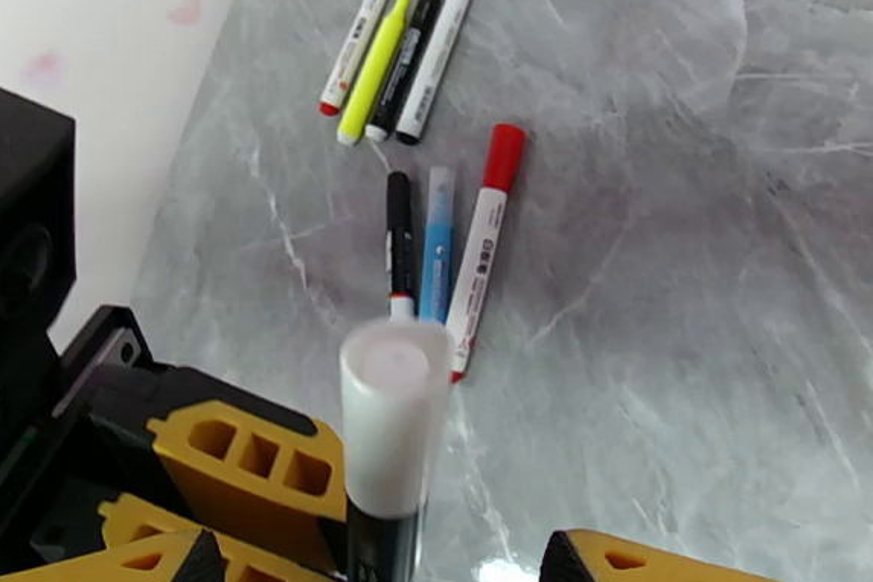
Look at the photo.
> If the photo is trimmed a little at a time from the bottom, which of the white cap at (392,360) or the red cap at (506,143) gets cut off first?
The white cap
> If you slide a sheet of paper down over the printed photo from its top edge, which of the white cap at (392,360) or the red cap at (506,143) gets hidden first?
The red cap
